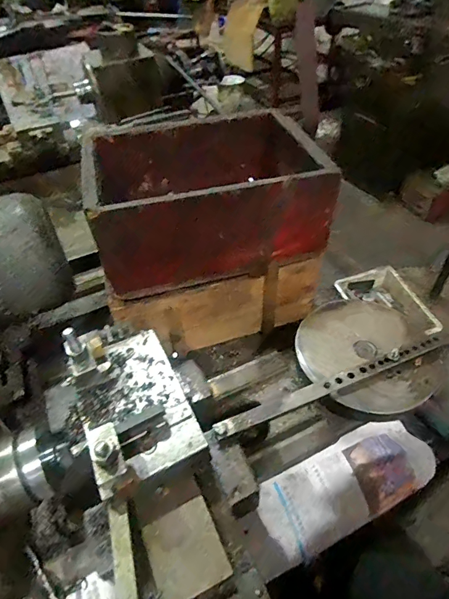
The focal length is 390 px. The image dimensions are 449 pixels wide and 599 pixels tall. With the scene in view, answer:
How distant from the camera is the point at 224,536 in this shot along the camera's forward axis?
0.391 m

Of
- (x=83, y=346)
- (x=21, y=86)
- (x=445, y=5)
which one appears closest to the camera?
(x=83, y=346)

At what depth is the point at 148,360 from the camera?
0.485 meters

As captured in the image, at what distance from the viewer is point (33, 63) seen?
236.3 centimetres

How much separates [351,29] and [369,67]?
1.642 feet

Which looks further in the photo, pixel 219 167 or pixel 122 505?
pixel 219 167

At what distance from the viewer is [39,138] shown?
0.995m

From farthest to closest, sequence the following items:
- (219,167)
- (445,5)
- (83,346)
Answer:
1. (445,5)
2. (219,167)
3. (83,346)

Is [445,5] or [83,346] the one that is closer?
[83,346]

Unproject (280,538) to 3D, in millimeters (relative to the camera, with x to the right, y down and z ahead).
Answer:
(73, 308, 506)

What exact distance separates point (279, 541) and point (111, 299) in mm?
405

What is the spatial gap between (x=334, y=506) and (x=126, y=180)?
0.617 metres

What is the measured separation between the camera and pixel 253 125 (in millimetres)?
690

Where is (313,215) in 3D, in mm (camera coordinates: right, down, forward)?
(133, -127, 590)

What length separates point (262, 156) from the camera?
0.725 m

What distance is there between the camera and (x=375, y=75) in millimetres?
2044

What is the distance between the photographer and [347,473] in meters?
0.539

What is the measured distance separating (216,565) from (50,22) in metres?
2.843

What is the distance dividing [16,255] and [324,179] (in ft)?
1.485

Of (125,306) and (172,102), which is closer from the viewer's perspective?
(125,306)

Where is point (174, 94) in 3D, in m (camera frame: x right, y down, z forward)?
(-0.150, -0.620, 1.184)

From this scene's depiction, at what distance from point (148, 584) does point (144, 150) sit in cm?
62.1

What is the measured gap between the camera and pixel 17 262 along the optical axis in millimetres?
572
